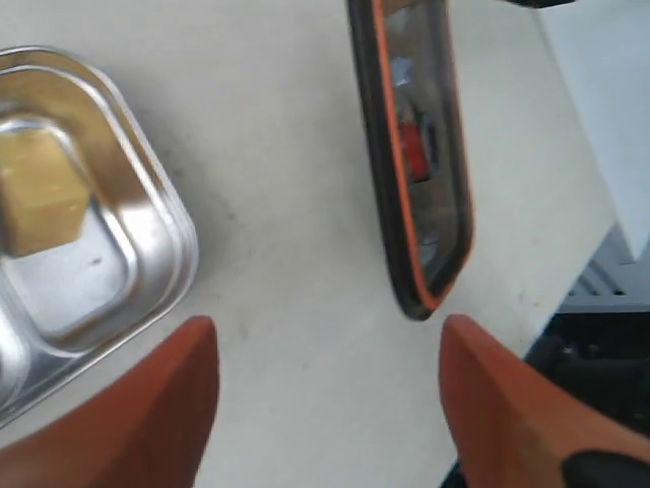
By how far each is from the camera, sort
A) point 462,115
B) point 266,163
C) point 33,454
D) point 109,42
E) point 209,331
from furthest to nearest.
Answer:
point 462,115
point 266,163
point 109,42
point 209,331
point 33,454

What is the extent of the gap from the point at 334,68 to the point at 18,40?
25.7cm

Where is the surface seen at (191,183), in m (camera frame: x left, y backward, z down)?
(0.092, -0.351, -0.027)

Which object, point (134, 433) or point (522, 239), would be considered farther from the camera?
point (522, 239)

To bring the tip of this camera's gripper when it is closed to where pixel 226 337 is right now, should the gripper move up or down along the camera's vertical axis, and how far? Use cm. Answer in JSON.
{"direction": "down", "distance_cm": 4.7}

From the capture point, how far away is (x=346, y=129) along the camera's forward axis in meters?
0.46

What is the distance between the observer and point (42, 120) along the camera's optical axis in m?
0.29

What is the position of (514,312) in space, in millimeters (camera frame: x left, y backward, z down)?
(-210, -552, 100)

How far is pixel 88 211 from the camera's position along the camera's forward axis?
0.30m

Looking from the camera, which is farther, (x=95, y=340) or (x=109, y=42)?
(x=109, y=42)

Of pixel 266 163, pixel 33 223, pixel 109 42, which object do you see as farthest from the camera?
pixel 266 163

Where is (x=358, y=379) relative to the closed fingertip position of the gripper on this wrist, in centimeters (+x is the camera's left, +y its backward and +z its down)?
(-2.7, -28.7, 9.6)

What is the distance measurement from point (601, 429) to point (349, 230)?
0.36 meters

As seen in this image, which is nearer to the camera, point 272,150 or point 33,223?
point 33,223

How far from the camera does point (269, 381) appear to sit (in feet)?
1.17

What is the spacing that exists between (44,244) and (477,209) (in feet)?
1.40

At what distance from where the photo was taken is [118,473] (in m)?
0.07

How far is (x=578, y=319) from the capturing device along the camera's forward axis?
1733 mm

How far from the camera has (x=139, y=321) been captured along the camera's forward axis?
256mm

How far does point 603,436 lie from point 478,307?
46.6 centimetres

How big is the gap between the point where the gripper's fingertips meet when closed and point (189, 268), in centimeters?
17.3

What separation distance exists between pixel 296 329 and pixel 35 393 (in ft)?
0.62

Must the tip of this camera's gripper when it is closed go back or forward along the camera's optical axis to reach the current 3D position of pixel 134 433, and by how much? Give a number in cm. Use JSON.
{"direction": "back", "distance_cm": 4.8}

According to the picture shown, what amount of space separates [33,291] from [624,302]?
1.70m

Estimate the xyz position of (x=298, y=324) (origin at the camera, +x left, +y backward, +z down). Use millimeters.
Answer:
(19, -381, 79)

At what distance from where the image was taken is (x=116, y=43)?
0.34m

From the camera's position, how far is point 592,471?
0.06 meters
